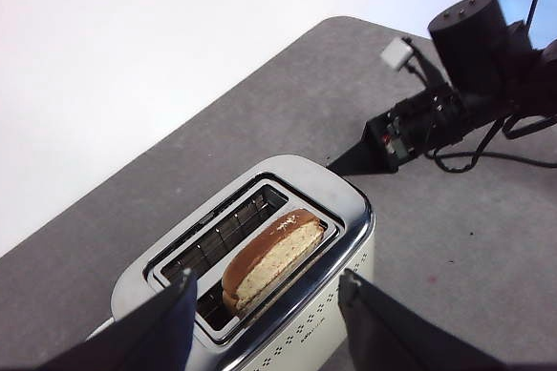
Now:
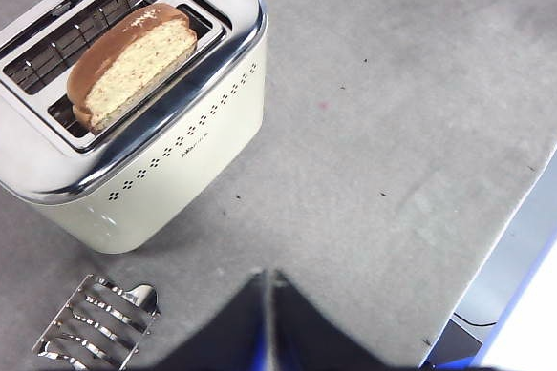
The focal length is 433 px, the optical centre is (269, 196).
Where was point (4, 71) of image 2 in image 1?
[161, 271]
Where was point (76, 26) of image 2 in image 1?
[217, 230]
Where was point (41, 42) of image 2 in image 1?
[191, 245]
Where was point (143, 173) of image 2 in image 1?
[268, 361]
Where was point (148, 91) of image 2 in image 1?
[277, 283]
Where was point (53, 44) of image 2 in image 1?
[198, 245]
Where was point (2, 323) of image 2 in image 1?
out of view
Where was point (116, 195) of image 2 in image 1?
out of view
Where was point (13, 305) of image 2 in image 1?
out of view
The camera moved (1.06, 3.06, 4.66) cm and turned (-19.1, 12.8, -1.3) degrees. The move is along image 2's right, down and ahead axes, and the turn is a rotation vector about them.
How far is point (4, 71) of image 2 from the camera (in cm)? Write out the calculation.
Match in image 1: (161, 271)
Lens distortion: small
With the camera's turn undone = (161, 271) rotated by (19.1, -12.8, 1.3) degrees = (49, 121)
Disparity in y = 121 - 71 = 50 px
Pixels from centre = 121 - 196 = -75 px
Depth = (focal length * move down - pixels from centre * move ahead) / disparity = (433 * 3.06 - (-75) * 4.66) / 50 = (1324.98 - (-349.5)) / 50 = 1674.48 / 50 = 33.5 cm
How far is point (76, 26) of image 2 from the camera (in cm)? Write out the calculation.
Match in image 1: (217, 230)
Lens distortion: small
With the camera's turn undone = (217, 230) rotated by (19.1, -12.8, 1.3) degrees = (111, 78)
Disparity in y = 78 - 26 = 52 px
Pixels from centre = 78 - 196 = -118 px
Depth = (focal length * move down - pixels from centre * move ahead) / disparity = (433 * 3.06 - (-118) * 4.66) / 52 = (1324.98 - (-549.88)) / 52 = 1874.86 / 52 = 36.1 cm
